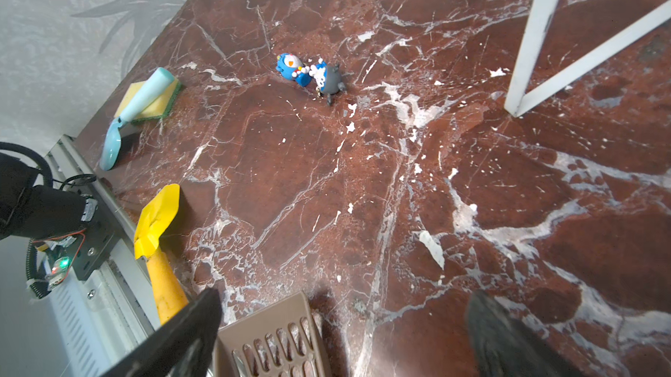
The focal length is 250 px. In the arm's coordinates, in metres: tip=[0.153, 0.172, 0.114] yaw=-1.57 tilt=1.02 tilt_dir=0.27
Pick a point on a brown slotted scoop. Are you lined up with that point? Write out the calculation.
Brown slotted scoop: at (271, 340)
Spot straight below the gripper: (395, 299)
Gap right in the picture ~ -0.104 m
Gap up in the picture ~ -0.027 m
Picture right, in the arm's axes = (cos(yaw), sin(yaw)) = (cos(-1.57), sin(-1.57)) = (0.001, -1.000)
Picture up, in the arm's axes = (-sin(yaw), cos(yaw)) = (1.000, 0.001)
Move = gap right * picture right + gap up * picture up = -0.104 * (0.001, -1.000) + (-0.027) * (1.000, 0.001) = (-0.027, 0.104) m
Goal = tip + move = (0.153, 0.172) + (-0.027, 0.104) = (0.126, 0.276) m
Distance to move = sqrt((-0.027)**2 + 0.104**2) = 0.107 m
Lined up (within 0.02 m)? 0.107 >= 0.02, so no
